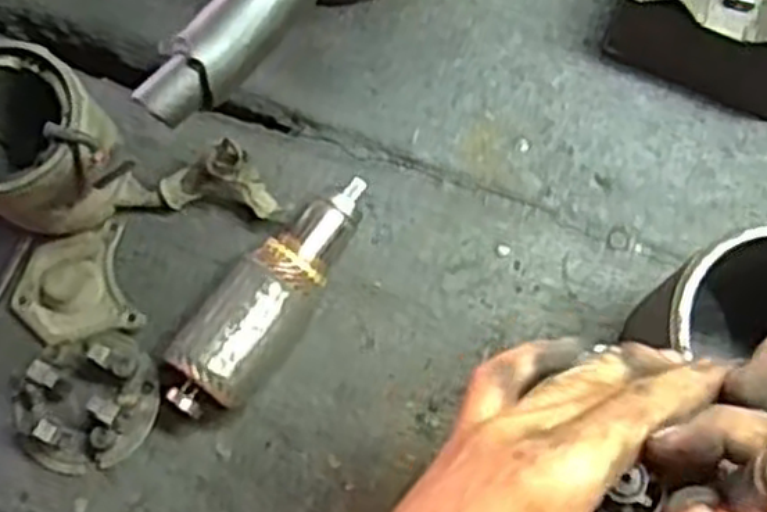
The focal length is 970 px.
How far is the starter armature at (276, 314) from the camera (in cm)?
55.7
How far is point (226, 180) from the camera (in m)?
0.564
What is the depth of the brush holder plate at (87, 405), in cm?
54.4
